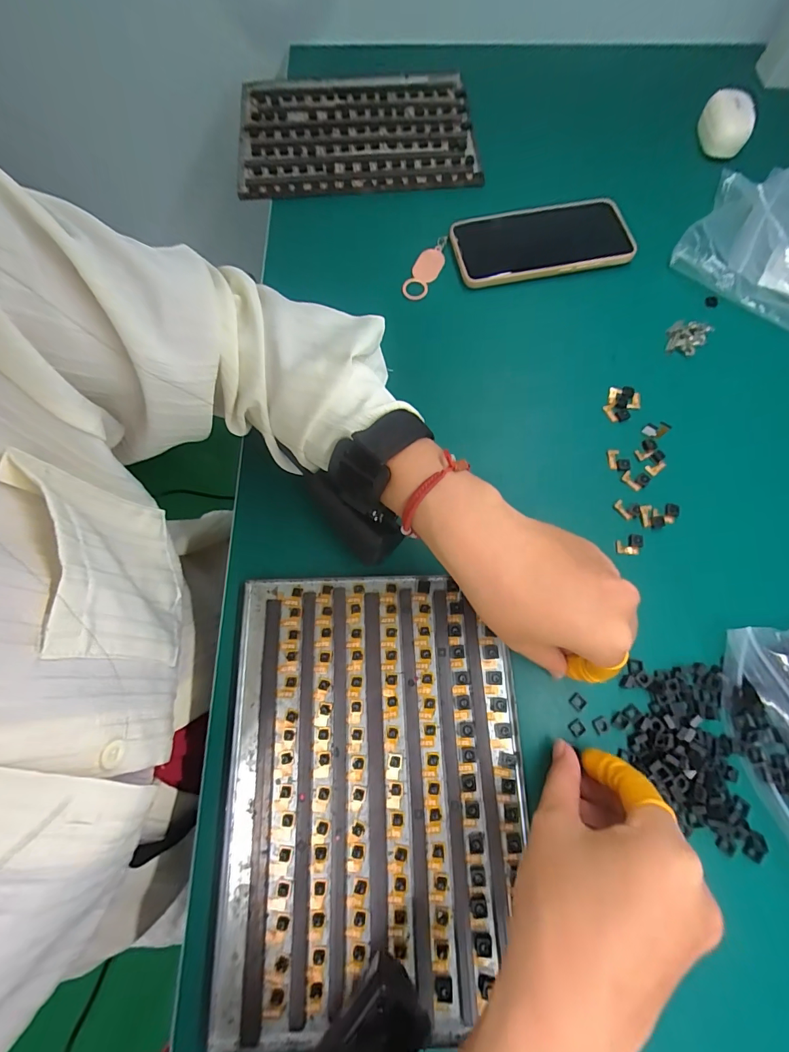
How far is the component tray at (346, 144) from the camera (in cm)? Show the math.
Edges: (239, 143), (473, 132)
Real size across the line of sight ~ 24.7 cm
Size in the image = sqrt((473 - 239)**2 + (143 - 132)**2) = 234 px
Focal length ~ 420 px
Depth = focal length * real size / size in the image = 420 * 24.7 / 234 = 44.3 cm
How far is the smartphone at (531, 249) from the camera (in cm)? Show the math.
Edges: (454, 257), (628, 228)
Real size across the line of sight ~ 16.4 cm
Size in the image = sqrt((628 - 454)**2 + (257 - 228)**2) = 176 px
Depth = focal length * real size / size in the image = 420 * 16.4 / 176 = 39.1 cm
